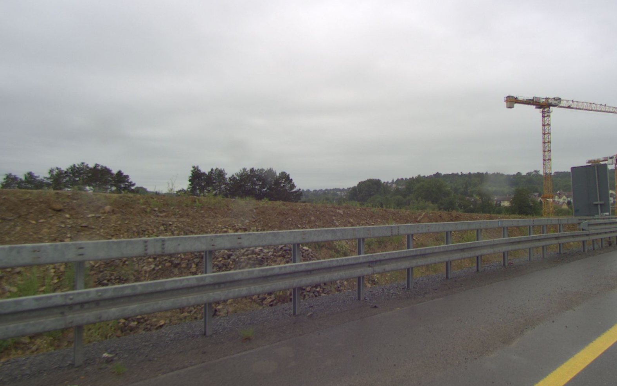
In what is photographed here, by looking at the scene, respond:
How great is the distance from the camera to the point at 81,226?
9720mm

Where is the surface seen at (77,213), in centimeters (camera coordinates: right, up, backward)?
(-581, -49, -1000)

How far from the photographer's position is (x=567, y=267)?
29.2ft

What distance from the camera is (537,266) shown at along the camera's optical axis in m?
9.32

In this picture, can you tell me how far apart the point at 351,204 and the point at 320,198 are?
194 cm

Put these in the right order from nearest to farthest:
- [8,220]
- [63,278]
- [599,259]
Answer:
[63,278], [8,220], [599,259]

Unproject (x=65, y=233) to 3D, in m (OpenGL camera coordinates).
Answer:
(-5.71, -0.93, -9.38)

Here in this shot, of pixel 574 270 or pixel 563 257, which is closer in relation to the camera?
pixel 574 270

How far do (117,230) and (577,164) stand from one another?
16878 mm

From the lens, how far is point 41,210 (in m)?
9.69

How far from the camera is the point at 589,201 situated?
15154 mm

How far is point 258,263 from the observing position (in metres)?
8.86

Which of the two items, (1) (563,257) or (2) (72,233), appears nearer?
(2) (72,233)

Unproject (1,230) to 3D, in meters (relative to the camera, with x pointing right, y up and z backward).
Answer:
(-6.72, -0.79, -8.79)

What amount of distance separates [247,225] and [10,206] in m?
6.01

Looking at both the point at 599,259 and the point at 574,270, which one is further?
the point at 599,259

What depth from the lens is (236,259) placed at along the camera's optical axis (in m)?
8.92

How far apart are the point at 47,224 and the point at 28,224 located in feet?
1.16

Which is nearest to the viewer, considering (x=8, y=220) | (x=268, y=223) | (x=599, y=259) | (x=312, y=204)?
(x=8, y=220)

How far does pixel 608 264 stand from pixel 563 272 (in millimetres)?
2361

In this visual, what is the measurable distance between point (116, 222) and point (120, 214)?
428mm

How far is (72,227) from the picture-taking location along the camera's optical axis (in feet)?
31.3

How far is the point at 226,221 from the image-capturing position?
1237 cm
